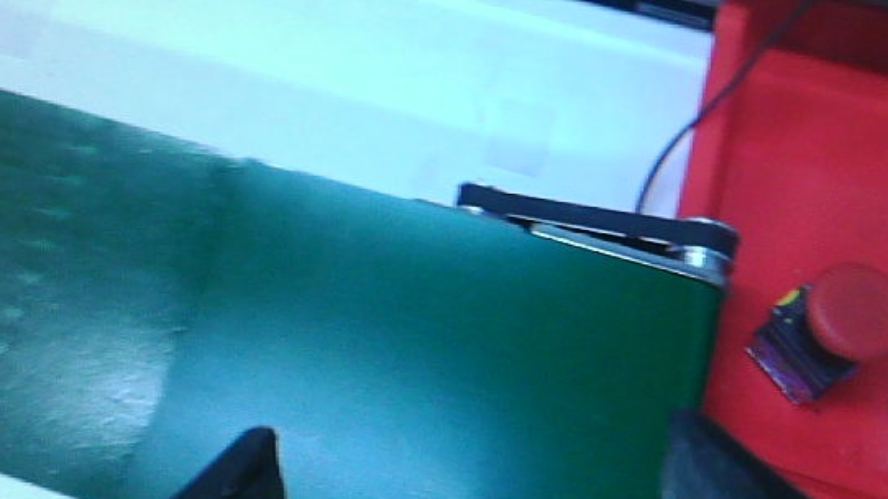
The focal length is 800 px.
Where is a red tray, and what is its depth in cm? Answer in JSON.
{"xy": [852, 150], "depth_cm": 39.9}
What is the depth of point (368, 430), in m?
0.293
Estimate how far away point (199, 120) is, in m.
0.413
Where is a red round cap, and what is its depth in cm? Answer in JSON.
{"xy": [859, 314], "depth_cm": 29.8}
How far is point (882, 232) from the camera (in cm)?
38.5
